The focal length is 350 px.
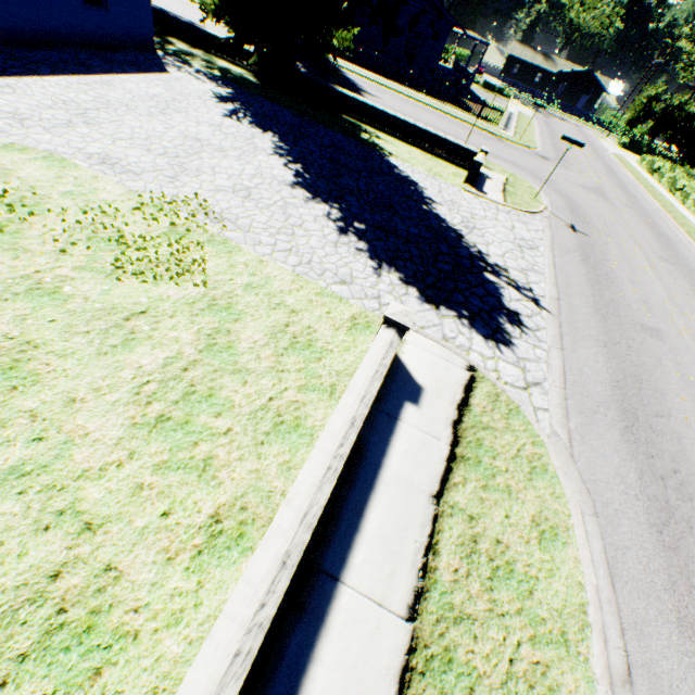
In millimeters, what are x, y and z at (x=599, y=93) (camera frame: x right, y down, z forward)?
(50314, -50531, 69250)

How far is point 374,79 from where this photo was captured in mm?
26109

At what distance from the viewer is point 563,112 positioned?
6125 cm

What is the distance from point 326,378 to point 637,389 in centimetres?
707

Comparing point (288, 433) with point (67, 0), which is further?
point (67, 0)

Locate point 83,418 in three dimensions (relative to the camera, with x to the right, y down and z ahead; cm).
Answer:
(-300, 81, 395)

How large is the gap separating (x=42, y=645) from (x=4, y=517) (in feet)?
3.84

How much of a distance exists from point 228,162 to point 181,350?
695 cm

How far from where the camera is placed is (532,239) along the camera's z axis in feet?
40.0

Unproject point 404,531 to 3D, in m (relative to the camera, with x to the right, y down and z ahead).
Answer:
(0.66, 2.12, 4.01)

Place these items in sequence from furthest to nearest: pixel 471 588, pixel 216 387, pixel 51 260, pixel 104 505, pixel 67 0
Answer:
1. pixel 67 0
2. pixel 51 260
3. pixel 216 387
4. pixel 471 588
5. pixel 104 505

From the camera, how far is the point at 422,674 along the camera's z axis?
3.17 metres

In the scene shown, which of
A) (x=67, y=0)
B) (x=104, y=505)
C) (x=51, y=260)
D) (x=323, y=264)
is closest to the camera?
(x=104, y=505)

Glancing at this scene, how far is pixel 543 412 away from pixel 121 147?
11047mm

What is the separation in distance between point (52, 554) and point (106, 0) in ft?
61.5

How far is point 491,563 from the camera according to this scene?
13.3 ft

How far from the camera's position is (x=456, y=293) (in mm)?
8141

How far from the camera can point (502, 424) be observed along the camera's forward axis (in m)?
5.61

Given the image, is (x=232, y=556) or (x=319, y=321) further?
(x=319, y=321)

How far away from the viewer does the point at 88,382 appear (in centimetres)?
424

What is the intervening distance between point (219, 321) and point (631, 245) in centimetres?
1813

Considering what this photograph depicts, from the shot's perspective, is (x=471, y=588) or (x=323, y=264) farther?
(x=323, y=264)

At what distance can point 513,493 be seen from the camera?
4.77 m
